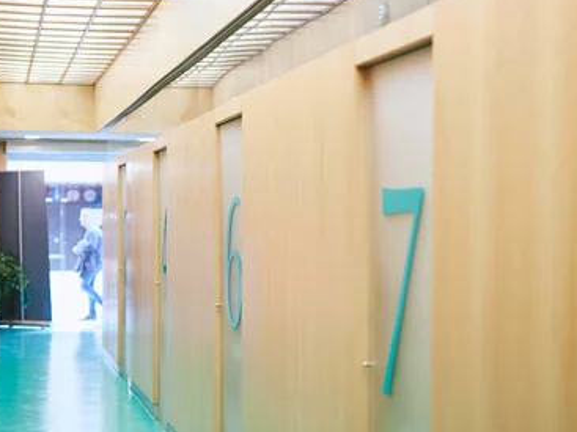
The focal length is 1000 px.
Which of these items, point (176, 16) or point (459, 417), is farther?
point (176, 16)

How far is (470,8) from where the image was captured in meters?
3.57

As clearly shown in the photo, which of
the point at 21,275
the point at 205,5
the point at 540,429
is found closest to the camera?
the point at 540,429

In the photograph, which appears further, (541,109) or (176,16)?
(176,16)

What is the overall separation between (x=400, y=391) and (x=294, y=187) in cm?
162

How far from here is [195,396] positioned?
8.49 meters

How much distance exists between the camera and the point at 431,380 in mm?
3903

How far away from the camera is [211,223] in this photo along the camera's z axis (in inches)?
310

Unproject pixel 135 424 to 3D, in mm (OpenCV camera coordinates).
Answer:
(-1585, 2177, 10297)

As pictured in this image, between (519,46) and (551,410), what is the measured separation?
113cm

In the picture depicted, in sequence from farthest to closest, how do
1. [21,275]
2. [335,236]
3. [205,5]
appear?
[21,275] > [205,5] > [335,236]

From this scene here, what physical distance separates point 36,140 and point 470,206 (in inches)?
683

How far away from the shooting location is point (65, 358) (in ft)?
50.1

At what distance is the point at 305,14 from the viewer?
225 inches

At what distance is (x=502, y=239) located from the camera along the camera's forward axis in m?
3.31

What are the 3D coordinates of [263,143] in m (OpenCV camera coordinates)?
(-0.16, -0.45, 6.29)

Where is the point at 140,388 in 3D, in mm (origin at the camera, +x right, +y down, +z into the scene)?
(-1735, 2033, 11648)

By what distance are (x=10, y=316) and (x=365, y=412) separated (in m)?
16.2

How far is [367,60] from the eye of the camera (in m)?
4.62

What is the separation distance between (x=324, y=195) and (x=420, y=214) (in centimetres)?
109

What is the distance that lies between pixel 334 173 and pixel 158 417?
625 cm

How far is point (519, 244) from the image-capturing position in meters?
3.20

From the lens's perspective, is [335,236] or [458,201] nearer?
[458,201]
